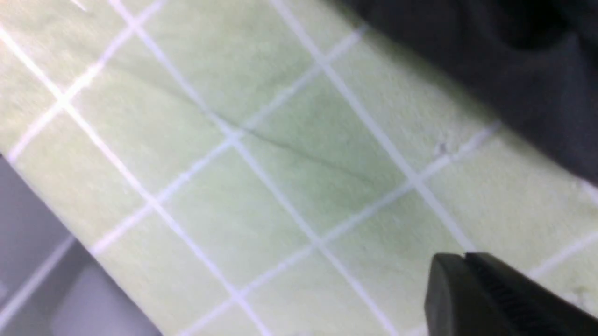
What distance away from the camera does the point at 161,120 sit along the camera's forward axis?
5.89 inches

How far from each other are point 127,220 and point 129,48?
64 mm

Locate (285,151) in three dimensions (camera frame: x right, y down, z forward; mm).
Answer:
(-8, -8, 145)

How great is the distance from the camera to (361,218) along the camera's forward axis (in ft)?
0.48

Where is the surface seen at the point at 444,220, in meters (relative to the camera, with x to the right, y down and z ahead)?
(0.046, 0.015, 0.142)

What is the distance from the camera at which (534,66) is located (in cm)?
12.1

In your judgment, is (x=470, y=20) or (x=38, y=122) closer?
(x=470, y=20)

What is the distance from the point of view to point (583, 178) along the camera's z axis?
0.427 ft

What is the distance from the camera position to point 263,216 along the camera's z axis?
0.15 meters

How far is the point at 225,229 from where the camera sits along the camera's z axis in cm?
15.7

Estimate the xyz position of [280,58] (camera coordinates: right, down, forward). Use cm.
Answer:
(-0.9, -3.8, 13.7)

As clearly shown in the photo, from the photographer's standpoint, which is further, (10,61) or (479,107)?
(10,61)

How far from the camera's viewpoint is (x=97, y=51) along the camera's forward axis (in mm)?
147

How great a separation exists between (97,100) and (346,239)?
10.1 centimetres

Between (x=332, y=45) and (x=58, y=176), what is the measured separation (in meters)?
0.12

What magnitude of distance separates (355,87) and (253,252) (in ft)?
0.23

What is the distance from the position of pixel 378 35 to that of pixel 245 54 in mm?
43

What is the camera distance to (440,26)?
0.13 metres

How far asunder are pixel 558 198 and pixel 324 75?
0.273 ft

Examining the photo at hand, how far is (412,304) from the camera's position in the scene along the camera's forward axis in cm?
15.3

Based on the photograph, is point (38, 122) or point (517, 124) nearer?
point (517, 124)
